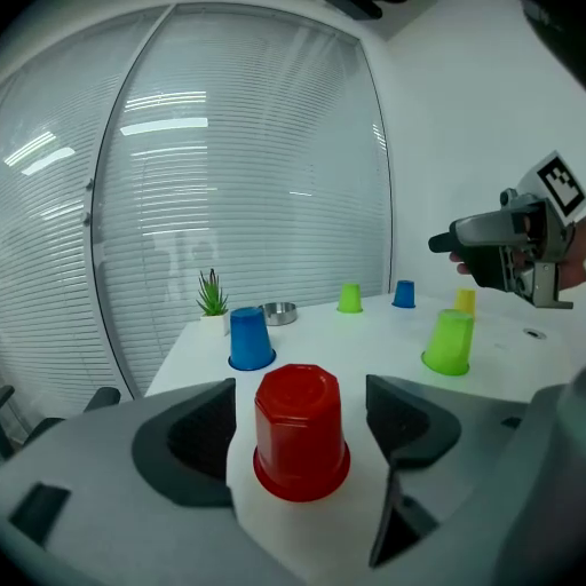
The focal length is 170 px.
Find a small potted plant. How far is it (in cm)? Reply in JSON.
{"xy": [212, 298], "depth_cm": 31.1}
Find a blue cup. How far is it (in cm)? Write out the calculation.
Location: (250, 341)
Endpoints: (230, 338), (269, 338)
Apparent size = 269 - 230 = 39 px
Real size ≈ 5.2 cm
Distance from the camera = focal length · real size / apparent size = 170 · 5.2 / 39 = 22.7 cm
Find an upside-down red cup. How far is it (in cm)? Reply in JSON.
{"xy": [301, 432], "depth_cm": 6.2}
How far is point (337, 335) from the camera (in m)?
0.306
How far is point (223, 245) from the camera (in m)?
0.457
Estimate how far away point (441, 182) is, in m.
0.450
